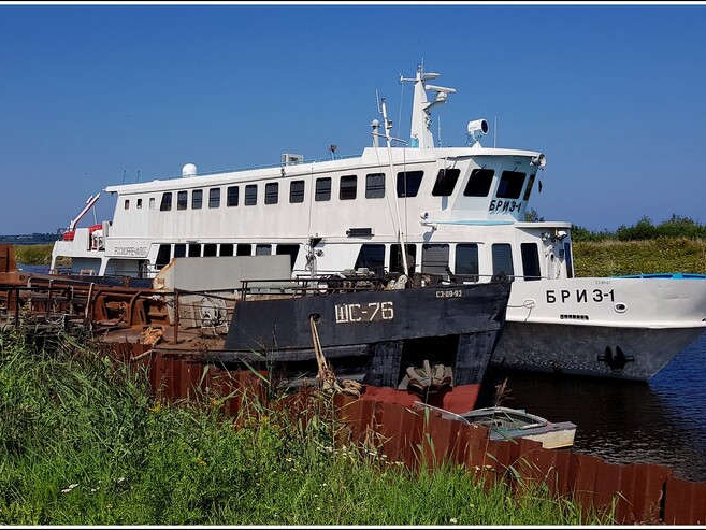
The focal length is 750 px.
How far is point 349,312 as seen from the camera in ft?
40.2

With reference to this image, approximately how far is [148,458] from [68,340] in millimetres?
4416

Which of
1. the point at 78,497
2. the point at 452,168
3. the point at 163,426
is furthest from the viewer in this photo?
the point at 452,168

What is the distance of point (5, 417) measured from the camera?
8.20 metres

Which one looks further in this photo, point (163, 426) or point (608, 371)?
point (608, 371)

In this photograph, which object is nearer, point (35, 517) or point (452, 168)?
point (35, 517)

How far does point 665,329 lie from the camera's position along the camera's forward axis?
16558 mm

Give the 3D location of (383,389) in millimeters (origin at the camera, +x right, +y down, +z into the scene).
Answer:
(497, 2063, 12414)

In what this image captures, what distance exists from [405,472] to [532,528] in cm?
237

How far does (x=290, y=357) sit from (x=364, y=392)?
4.44 feet

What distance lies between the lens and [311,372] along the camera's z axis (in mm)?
12354

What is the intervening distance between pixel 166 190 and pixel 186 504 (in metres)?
18.3

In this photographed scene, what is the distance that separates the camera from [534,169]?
18.9m

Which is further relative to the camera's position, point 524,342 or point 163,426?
point 524,342

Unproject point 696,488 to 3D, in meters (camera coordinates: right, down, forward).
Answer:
(3.05, 1.99, 6.73)

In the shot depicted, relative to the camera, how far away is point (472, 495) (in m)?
6.95

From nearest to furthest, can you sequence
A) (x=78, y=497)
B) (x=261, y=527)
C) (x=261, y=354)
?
(x=261, y=527) < (x=78, y=497) < (x=261, y=354)

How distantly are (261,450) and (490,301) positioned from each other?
6298 millimetres

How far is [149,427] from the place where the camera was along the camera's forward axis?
783 cm

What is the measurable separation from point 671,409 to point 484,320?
6.66 m

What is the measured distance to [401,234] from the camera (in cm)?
1617

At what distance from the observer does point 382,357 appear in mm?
12374

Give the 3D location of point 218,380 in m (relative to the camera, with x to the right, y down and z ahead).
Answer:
(-1.83, 1.56, 10.15)
